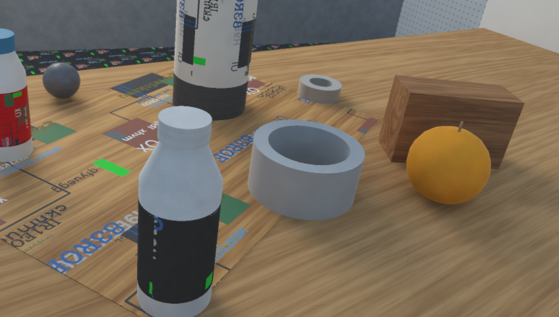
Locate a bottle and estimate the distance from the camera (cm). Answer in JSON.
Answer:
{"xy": [178, 216], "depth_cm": 30.2}

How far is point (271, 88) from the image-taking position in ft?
2.37

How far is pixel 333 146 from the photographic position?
0.51 meters

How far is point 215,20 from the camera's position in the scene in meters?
0.55

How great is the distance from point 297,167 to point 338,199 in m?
0.05

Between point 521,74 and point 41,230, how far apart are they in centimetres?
86.3

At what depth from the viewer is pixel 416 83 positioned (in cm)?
57.1

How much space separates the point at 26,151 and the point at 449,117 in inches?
16.60

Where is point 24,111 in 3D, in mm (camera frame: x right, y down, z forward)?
(-225, -41, 466)

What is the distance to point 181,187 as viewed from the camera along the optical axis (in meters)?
0.30

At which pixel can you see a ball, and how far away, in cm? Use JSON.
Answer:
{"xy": [61, 80], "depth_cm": 57.9}

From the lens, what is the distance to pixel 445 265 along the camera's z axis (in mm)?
433

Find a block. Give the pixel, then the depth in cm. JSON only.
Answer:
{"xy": [448, 108], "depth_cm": 55.7}

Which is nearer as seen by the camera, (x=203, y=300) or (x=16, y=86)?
(x=203, y=300)

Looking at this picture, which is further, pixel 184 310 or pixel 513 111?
pixel 513 111

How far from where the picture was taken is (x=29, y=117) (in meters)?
0.48

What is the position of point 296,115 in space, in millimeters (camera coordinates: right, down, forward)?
(22, -54, 655)

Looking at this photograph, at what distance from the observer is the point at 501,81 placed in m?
0.90

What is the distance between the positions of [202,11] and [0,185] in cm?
25.6
